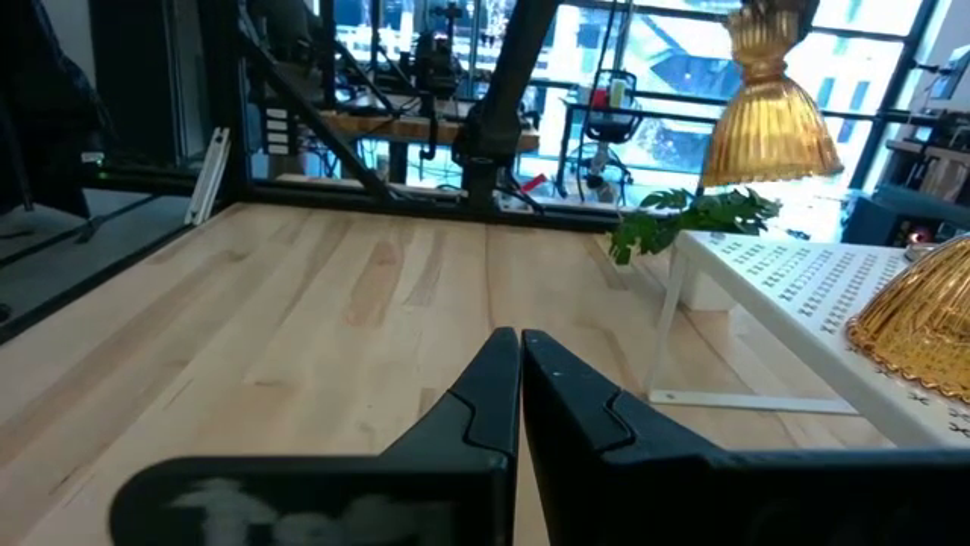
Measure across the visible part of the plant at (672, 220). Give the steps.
Actual size ≈ 16.3 cm
Edges: (613, 234), (766, 199)
Apparent size = √((766 - 613)² + (234 - 199)²) = 157 px
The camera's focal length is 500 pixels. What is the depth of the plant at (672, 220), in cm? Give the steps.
Depth = focal length × actual size / apparent size = 500 × 16.3 / 157 = 51.9 cm
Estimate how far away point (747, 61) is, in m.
0.26
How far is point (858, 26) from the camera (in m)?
3.35
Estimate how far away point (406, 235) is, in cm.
68.5
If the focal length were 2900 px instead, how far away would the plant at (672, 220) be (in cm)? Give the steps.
Depth = focal length × actual size / apparent size = 2900 × 16.3 / 157 = 301.1 cm
